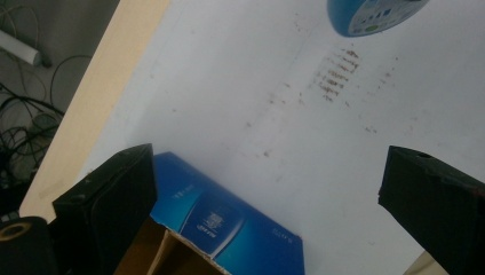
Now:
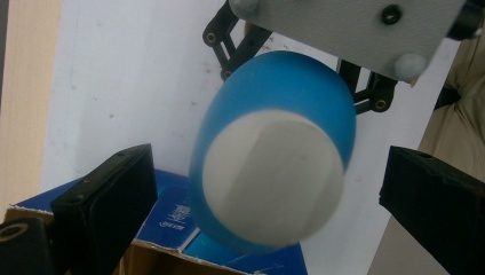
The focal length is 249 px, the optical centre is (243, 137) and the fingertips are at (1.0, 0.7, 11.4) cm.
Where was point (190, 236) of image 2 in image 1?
[220, 246]
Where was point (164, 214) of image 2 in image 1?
[201, 218]
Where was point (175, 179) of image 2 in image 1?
[210, 186]
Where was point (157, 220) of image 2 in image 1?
[196, 222]
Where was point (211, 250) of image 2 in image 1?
[234, 265]
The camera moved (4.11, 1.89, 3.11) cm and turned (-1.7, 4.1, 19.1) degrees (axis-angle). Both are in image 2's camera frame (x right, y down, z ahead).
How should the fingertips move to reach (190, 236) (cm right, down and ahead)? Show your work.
Same point in image 1: (220, 246)
Lens distortion: small
With the camera's turn undone = (220, 246) rotated by (1.7, -4.1, -19.1) degrees = (238, 242)
Shift in x = 238 - 190 = 48 px
Pixels from centre = 238 - 243 = -5 px
Depth = (focal length * move right - pixels from centre * move ahead) / shift = (249 * 4.11 - (-5) * 3.11) / 48 = (1023.39 - (-15.55)) / 48 = 1038.94 / 48 = 21.6 cm
Right of the camera = (x - centre x) * depth / focal length = (190 - 243) * 21.6 / 249 = -4.6 cm
Down from the camera = (y - centre y) * depth / focal length = (236 - 137) * 21.6 / 249 = 8.6 cm
From the fingertips = (right, down, depth) - fingertips = (-4.6, 8.6, 21.6) - (1.0, 0.7, 11.4) = (-5.6, 7.9, 10.2) cm
Between the fingers? no
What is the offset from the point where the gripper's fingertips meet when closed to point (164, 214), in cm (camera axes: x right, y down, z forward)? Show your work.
Same point in image 1: (201, 218)
Lens distortion: small
With the camera's turn undone = (201, 218) rotated by (1.7, -4.1, -19.1) degrees = (211, 223)
Shift in x = 211 - 164 = 47 px
Pixels from centre = 211 - 243 = -32 px
Depth = (focal length * move right - pixels from centre * move ahead) / shift = (249 * 4.11 - (-32) * 3.11) / 47 = (1023.39 - (-99.52)) / 47 = 1122.91 / 47 = 23.9 cm
Right of the camera = (x - centre x) * depth / focal length = (164 - 243) * 23.9 / 249 = -7.6 cm
Down from the camera = (y - centre y) * depth / focal length = (214 - 137) * 23.9 / 249 = 7.4 cm
From the fingertips = (right, down, depth) - fingertips = (-7.6, 7.4, 23.9) - (1.0, 0.7, 11.4) = (-8.6, 6.7, 12.5) cm
Between the fingers? no
